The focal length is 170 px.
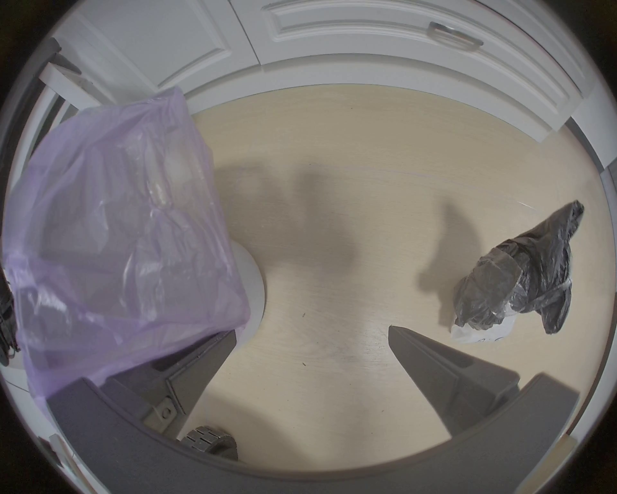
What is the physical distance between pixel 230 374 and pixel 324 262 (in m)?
0.245

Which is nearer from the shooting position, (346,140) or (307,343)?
(307,343)

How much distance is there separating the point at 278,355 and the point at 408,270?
21.8cm

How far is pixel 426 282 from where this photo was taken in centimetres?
19.2

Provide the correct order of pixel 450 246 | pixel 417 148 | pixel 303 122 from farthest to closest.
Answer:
1. pixel 303 122
2. pixel 417 148
3. pixel 450 246

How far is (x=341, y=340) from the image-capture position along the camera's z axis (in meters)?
0.202

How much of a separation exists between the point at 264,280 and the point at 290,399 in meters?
0.190

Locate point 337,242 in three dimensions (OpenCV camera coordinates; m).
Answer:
(0.041, -0.007, 0.228)

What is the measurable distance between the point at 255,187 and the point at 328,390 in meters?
0.343

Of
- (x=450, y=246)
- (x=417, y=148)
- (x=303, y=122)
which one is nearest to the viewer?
(x=450, y=246)

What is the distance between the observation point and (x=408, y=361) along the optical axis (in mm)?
67

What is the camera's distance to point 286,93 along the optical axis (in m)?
0.317

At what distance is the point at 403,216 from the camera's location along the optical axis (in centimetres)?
21.4

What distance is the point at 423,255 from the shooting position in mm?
199

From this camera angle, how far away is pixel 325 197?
0.245 m

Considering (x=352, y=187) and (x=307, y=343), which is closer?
(x=307, y=343)

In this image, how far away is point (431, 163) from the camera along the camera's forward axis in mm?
218

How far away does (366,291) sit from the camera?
0.208 metres

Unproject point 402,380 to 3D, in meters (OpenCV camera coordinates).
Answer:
(0.131, 0.184, 0.172)

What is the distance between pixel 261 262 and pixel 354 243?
0.140 metres

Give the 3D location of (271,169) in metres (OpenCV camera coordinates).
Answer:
(-0.065, -0.139, 0.277)

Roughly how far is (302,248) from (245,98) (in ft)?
1.507

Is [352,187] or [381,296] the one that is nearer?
[381,296]
